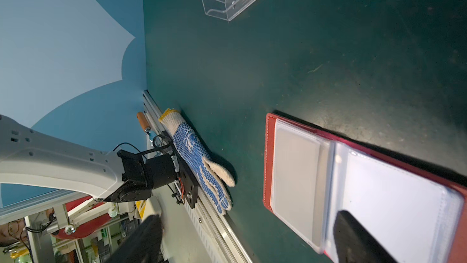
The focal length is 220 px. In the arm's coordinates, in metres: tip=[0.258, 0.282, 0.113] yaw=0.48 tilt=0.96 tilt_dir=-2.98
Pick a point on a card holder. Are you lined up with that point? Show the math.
Card holder: at (379, 191)
Spot straight below the gripper: (356, 169)
Error right in the image ≈ 0.015 m
Error up in the image ≈ -0.008 m
Image right, in the arm's axes = (cos(yaw), sin(yaw)) = (cos(0.48), sin(0.48)) = (0.887, 0.462)
Image up, in the arm's axes = (-sin(yaw), cos(yaw)) = (-0.462, 0.887)
Move = error right × image right + error up × image up = 0.015 × (0.887, 0.462) + (-0.008) × (-0.462, 0.887) = (0.017, 0.000) m
New position = tip + move = (0.258, 0.282) + (0.017, 0.000) = (0.275, 0.282) m
Length of the move = √(0.017² + 0.000²) = 0.017 m
Lined up (within 0.02 m)? 0.017 < 0.02, so yes
